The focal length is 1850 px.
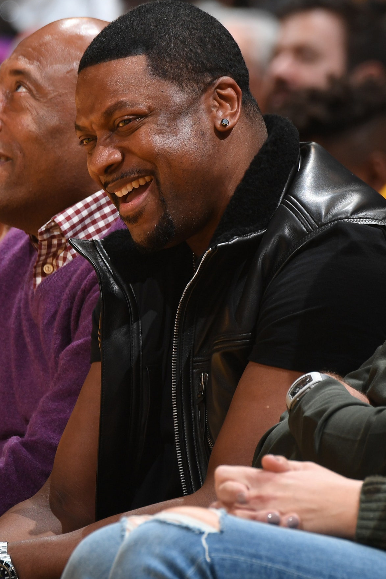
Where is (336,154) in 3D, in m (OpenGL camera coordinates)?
(0.57, 0.54, -7.36)

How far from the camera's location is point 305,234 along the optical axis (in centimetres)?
356

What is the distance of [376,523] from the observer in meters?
2.43

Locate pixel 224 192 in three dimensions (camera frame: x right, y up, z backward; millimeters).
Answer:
(65, 201, -3821)

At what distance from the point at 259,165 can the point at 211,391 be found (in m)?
0.49

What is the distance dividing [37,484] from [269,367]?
1.06 meters

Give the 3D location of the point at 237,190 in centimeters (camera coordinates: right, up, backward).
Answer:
(9, 20, -373)

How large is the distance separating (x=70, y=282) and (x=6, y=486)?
51 centimetres

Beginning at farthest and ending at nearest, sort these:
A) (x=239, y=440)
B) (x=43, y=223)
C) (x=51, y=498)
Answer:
(x=43, y=223), (x=51, y=498), (x=239, y=440)

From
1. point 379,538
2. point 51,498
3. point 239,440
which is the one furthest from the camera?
point 51,498

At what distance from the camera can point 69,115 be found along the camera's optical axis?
4.77m

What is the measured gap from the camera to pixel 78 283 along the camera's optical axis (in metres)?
4.35

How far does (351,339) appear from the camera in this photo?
341cm

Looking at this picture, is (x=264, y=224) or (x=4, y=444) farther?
(x=4, y=444)

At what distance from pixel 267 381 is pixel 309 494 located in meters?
0.83

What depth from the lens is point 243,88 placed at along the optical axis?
3952 mm

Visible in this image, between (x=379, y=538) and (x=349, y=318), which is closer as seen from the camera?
(x=379, y=538)

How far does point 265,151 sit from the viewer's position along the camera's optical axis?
3.81 meters

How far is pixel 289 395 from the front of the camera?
304 cm

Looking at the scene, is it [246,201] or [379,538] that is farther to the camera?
[246,201]

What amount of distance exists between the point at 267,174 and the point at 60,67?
48.3 inches

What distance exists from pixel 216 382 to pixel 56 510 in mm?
557

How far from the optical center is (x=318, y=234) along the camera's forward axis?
3.52 meters
